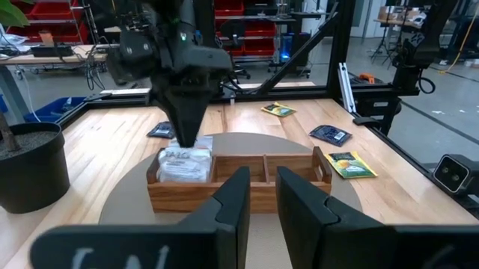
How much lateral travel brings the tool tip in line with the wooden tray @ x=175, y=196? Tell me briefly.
3.9 inches left, approximately.
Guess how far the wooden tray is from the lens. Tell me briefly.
Depth: 12.7 inches.
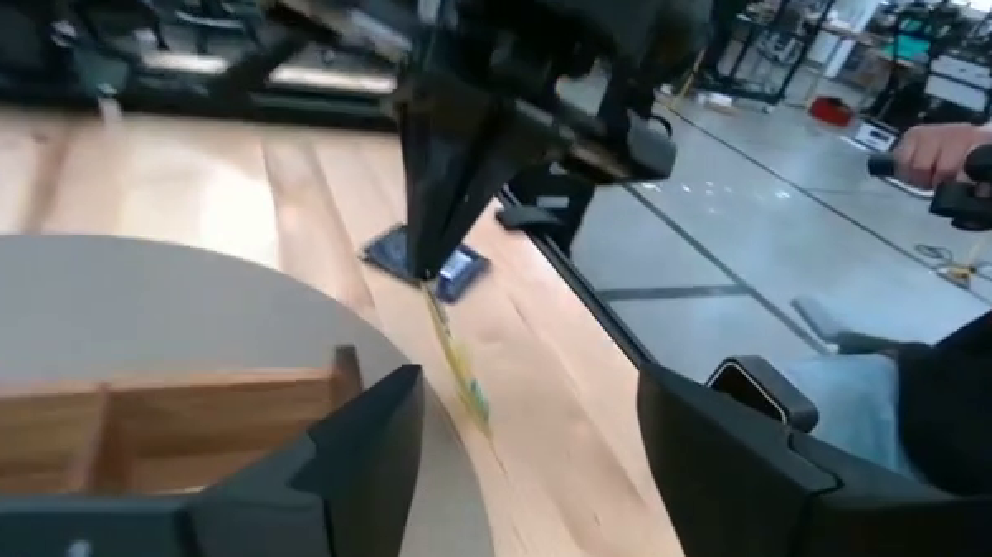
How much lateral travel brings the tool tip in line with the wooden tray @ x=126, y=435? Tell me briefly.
5.4 inches left, approximately.
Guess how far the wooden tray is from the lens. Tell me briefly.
Depth: 7.4 inches.
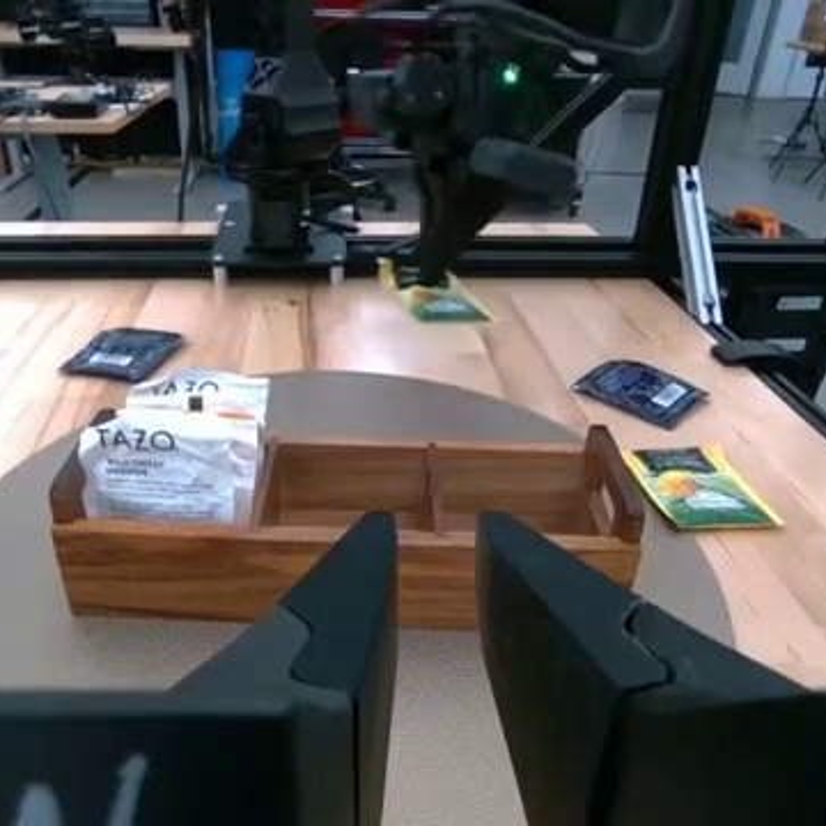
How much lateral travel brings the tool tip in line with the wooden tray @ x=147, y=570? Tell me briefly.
4.1 inches left, approximately.
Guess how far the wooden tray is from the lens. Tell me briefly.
Depth: 12.2 inches.
